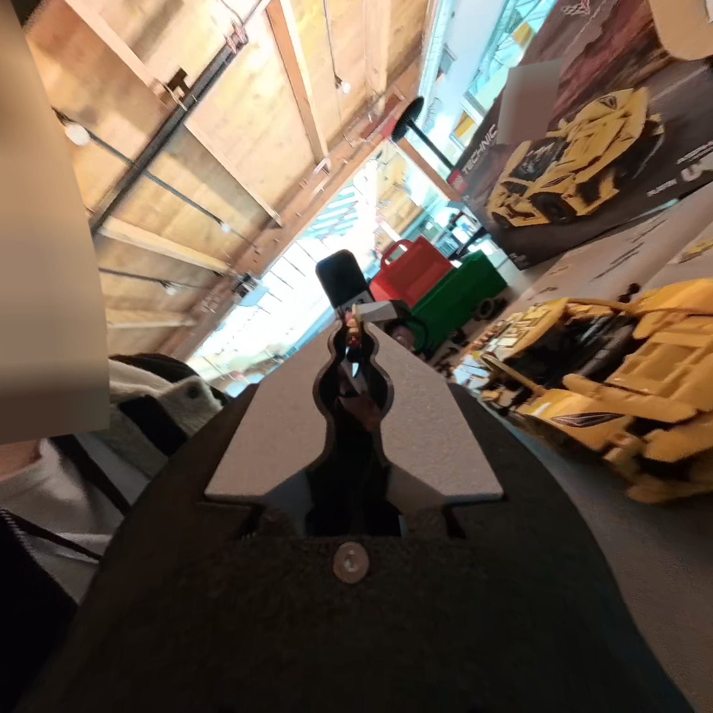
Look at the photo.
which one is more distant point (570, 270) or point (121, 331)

point (121, 331)

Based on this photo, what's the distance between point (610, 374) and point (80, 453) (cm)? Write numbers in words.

forty-four centimetres

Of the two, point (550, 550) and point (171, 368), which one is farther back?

point (171, 368)

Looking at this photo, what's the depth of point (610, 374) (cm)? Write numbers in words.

eighteen centimetres

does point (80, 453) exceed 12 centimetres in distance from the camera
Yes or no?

yes

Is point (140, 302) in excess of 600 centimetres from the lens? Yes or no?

no

